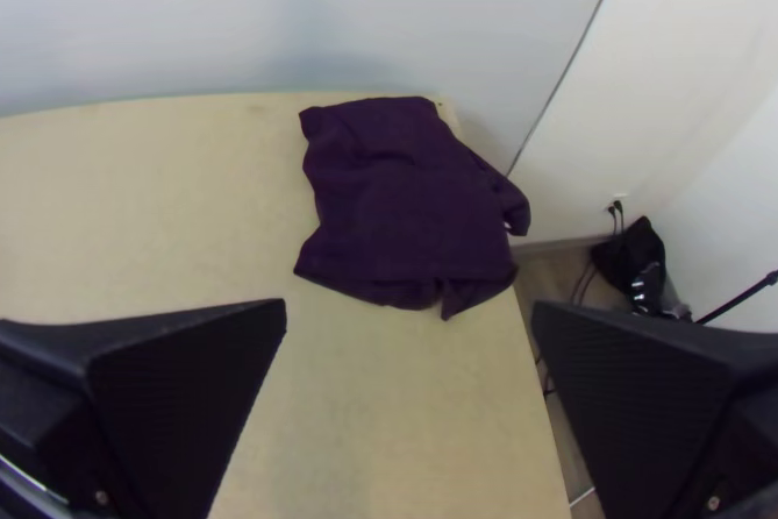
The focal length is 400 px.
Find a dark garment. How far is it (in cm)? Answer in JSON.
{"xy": [418, 204], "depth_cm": 45.5}
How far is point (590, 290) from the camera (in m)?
1.541
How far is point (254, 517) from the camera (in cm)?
26.6
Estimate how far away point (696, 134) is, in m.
1.055
